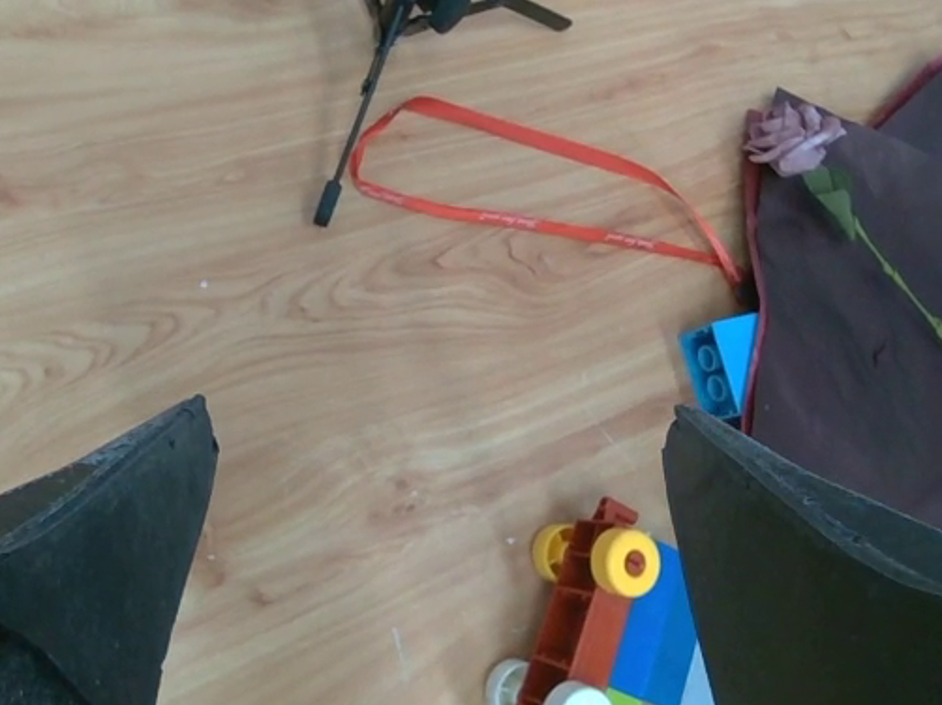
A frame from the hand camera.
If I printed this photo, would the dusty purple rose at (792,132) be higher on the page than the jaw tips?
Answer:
Yes.
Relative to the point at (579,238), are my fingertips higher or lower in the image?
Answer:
The fingertips are lower in the image.
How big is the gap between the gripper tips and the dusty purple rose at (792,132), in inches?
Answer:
Measured at the fingertips, my distance to the dusty purple rose at (792,132) is 14.8 in.
